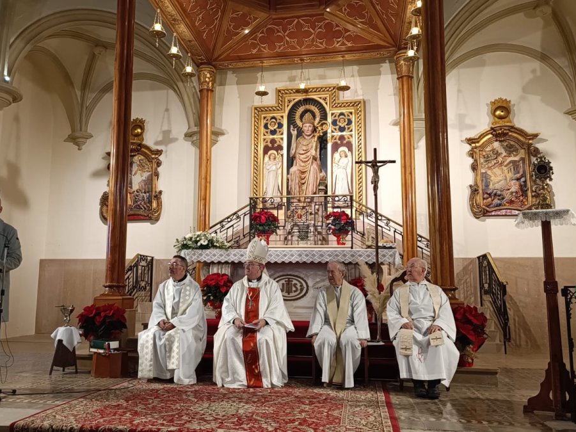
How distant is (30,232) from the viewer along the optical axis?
1138 cm

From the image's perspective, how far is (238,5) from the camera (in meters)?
9.76

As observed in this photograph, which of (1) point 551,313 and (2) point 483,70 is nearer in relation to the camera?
(1) point 551,313

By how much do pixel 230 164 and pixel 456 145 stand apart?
4.66 meters

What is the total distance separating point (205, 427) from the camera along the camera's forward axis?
362 cm

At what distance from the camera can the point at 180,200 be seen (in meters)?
11.7

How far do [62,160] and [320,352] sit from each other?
9.03 metres

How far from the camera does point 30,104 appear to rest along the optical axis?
37.3ft

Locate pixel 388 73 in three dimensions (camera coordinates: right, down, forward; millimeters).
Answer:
(2054, -2932, 11252)

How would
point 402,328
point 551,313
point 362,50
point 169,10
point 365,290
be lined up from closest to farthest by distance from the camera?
point 551,313
point 402,328
point 365,290
point 169,10
point 362,50

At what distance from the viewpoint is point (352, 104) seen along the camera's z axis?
11.2 m

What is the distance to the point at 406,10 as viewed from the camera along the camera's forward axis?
30.9ft

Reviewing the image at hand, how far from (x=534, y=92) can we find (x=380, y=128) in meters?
3.11

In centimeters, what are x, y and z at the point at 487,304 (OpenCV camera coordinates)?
(354, 158, 984)

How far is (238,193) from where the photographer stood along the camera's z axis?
11.3 metres

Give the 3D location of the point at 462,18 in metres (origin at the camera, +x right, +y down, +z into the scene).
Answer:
(3.12, -3.54, 9.89)

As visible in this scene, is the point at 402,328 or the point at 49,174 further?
the point at 49,174

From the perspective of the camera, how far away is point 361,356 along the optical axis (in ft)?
19.9

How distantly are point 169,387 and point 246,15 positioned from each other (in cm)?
729

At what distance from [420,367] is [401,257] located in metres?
5.30

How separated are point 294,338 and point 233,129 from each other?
243 inches

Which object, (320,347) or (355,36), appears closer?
(320,347)

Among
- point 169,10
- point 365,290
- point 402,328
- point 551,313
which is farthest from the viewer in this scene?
point 169,10
